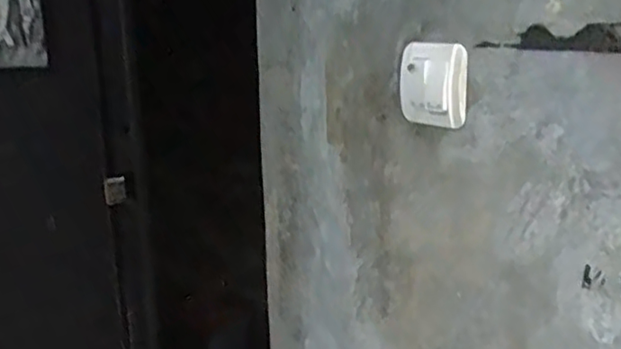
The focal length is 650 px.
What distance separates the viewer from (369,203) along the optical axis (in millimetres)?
767

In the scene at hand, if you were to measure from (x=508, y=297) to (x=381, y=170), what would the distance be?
8.08 inches

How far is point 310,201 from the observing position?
86.5cm

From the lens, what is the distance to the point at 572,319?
55.1cm

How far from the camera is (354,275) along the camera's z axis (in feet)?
2.641

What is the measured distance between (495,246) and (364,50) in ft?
0.904

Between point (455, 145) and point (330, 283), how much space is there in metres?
0.312

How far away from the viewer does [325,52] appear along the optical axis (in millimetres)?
811

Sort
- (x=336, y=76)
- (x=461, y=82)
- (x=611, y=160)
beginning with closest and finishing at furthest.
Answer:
1. (x=611, y=160)
2. (x=461, y=82)
3. (x=336, y=76)

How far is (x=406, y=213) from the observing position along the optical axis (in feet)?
2.334

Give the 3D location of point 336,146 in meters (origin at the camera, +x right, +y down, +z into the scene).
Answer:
(0.032, -0.036, 0.812)

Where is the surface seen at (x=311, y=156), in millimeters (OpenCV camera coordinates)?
(2, -23, 851)

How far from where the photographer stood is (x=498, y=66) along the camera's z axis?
0.583 meters

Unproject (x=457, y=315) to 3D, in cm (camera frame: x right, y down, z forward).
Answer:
(15.0, 14.4, 66.0)

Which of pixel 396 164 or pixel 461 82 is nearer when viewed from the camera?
pixel 461 82

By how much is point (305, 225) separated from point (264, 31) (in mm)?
297

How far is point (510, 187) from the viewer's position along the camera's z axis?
0.586 meters

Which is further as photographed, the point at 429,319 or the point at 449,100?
the point at 429,319

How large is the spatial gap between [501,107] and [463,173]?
0.079 metres

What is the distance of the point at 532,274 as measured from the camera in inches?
23.00

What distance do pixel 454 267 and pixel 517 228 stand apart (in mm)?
96

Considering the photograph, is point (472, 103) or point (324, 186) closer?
point (472, 103)

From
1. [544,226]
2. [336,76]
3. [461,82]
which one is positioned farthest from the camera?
[336,76]
